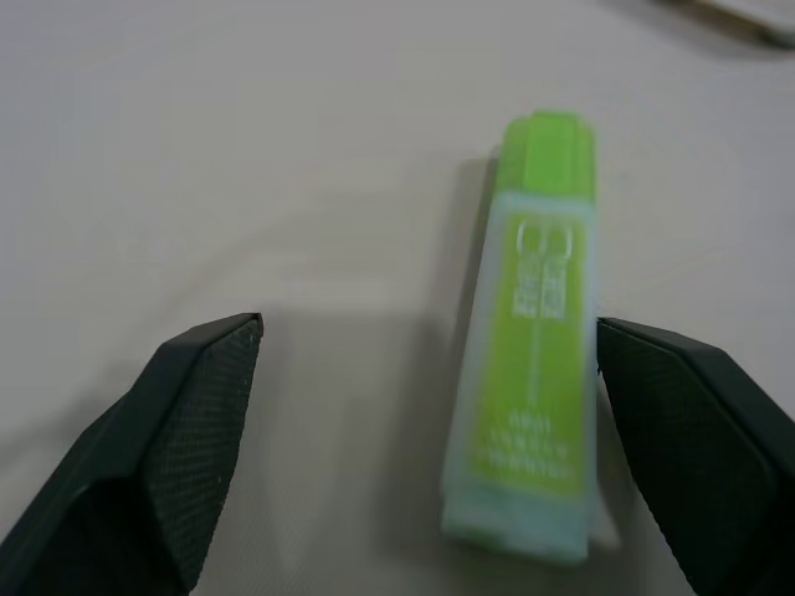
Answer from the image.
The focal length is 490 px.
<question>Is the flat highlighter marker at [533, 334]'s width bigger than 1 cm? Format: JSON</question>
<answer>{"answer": true}</answer>
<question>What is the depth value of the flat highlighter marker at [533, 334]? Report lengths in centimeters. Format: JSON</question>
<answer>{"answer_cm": 9.1}</answer>
